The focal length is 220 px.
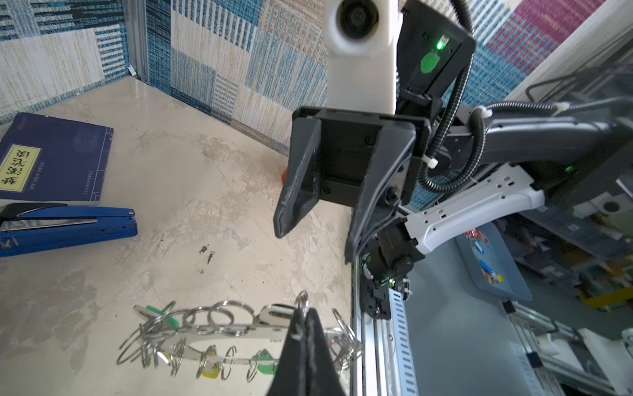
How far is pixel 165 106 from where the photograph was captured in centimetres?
59.6

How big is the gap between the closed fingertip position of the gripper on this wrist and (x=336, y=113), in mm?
129

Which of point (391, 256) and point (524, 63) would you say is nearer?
point (391, 256)

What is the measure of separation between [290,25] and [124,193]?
0.490 m

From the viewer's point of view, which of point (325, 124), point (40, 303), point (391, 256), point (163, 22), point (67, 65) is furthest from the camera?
point (163, 22)

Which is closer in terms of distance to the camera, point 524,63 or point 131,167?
point 131,167

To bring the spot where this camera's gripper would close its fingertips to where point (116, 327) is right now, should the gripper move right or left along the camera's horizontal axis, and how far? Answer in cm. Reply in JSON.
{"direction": "left", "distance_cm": 24.6}

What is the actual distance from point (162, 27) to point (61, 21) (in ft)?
0.665

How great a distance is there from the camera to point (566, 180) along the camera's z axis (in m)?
0.301

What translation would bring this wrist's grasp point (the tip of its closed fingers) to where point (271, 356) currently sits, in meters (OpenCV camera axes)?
(-0.047, 0.185, 0.243)

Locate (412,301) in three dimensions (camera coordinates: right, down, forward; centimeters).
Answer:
(26.2, 24.7, 53.0)

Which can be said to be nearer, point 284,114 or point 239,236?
point 239,236

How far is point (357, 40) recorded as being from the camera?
11.9 centimetres

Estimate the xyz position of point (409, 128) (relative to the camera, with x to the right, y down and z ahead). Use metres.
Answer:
(0.068, -0.038, 0.141)

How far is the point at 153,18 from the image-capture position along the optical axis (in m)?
0.576

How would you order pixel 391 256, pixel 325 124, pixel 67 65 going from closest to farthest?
pixel 325 124
pixel 391 256
pixel 67 65

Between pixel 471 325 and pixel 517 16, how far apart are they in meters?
0.654

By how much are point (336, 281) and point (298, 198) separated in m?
0.387

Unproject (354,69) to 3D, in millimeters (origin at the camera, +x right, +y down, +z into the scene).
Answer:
(32, -71, 138)

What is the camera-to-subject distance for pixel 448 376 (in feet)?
1.465

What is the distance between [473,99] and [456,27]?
504 millimetres

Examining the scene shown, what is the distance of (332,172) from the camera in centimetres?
18.1

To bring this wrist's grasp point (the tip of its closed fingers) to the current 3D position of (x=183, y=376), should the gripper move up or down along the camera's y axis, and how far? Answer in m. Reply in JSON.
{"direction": "down", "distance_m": 0.176}

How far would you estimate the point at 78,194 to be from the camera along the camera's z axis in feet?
1.197

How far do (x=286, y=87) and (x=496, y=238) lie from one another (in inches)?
35.11

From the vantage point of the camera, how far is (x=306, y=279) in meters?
0.451

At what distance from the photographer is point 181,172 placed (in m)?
0.487
